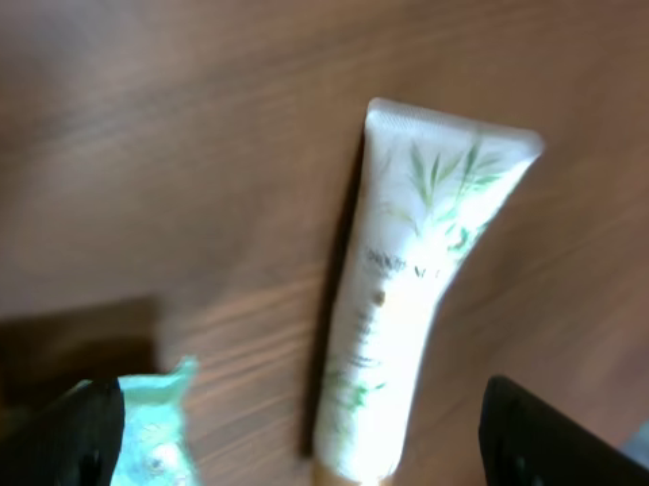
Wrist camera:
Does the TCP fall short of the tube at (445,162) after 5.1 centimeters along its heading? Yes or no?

Yes

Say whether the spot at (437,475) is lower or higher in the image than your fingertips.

Lower

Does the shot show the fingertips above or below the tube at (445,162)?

Below

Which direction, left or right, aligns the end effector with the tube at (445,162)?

Right

